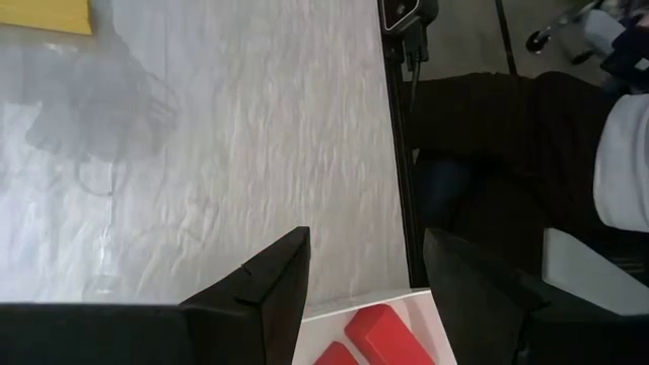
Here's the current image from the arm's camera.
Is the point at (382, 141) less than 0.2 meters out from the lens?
no

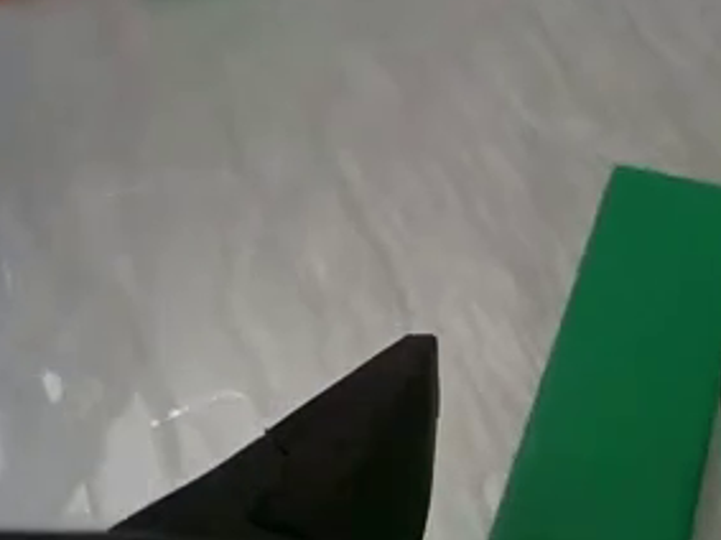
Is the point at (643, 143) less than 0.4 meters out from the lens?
yes

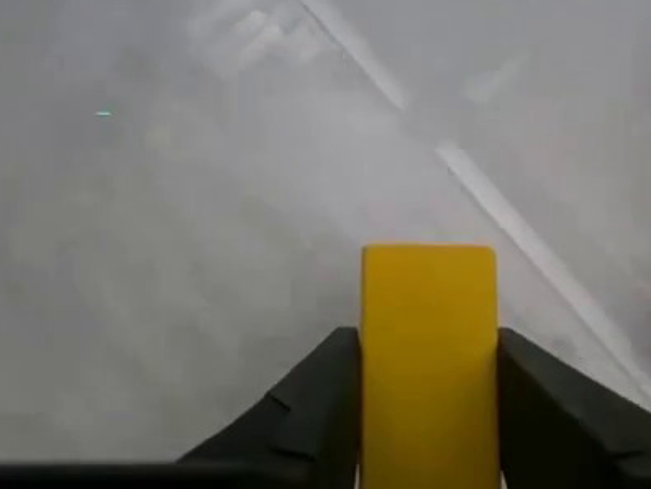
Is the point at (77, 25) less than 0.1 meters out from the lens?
no

